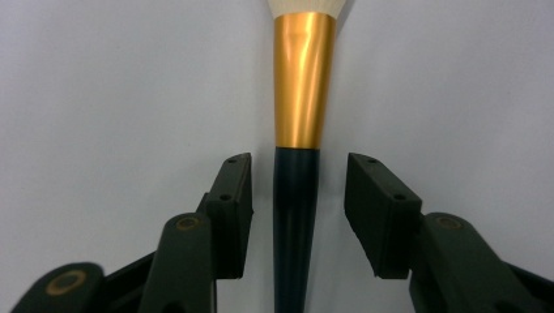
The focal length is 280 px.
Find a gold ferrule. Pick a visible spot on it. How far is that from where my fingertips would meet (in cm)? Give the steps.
Where the fingertips would meet: pixel (301, 175), depth ≈ 11.4 cm
Gold ferrule: pixel (305, 29), depth ≈ 8.5 cm
Ahead = object depth - fingertip depth = 8.5 - 11.4 = -2.9 cm
Right of the fingertips ≈ -0.1 cm
Down from the fingertips ≈ -4.6 cm
Distance = √(ahead² + right² + down²) = √((-2.9)² + (-0.1)² + (-4.6)²) = 5.4 cm
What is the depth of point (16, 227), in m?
0.125
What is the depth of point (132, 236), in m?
0.124
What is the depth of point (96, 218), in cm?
12.4
